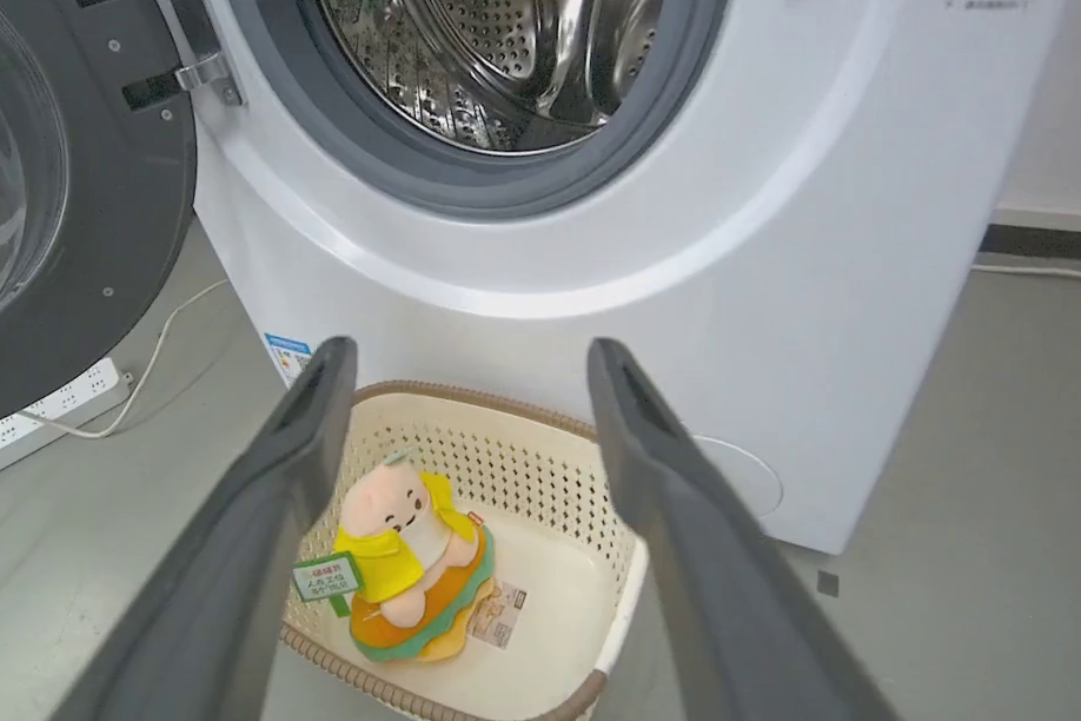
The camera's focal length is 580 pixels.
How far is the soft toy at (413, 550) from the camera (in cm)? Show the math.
Physical size ≈ 15.1 cm
Edge pixels: (413, 468), (413, 657)
Size in pixels = 657 - 468 = 189 px
Distance = focal length * physical size / size in pixels = 580 * 15.1 / 189 = 46.3 cm
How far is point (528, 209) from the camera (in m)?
0.414
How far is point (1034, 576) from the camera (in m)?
0.452
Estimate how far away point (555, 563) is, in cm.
53.5
